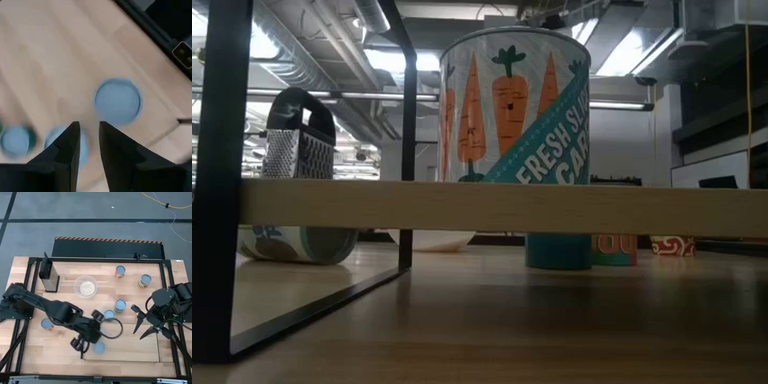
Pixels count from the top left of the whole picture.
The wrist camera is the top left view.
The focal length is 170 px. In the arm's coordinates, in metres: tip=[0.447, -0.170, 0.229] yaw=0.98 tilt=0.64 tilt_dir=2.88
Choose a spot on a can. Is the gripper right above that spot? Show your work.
Can: at (117, 101)
Going straight down, the gripper lands at: (106, 137)
Offset right in the picture: about 0.022 m
Offset up in the picture: about 0.045 m
Picture right, in the arm's axes = (cos(yaw), sin(yaw)) = (cos(0.98), sin(0.98)) = (0.557, 0.830)
Picture up, in the arm's axes = (-sin(yaw), cos(yaw)) = (-0.830, 0.557)
Move = offset right * picture right + offset up * picture up = 0.022 * (0.557, 0.830) + 0.045 * (-0.830, 0.557) = (-0.025, 0.043) m
Goal = tip + move = (0.447, -0.170) + (-0.025, 0.043) = (0.422, -0.127) m
Length of the move = sqrt((-0.025)^2 + 0.043^2) = 0.050 m
Lined up (within 0.02 m)? 0.050 >= 0.02, so no
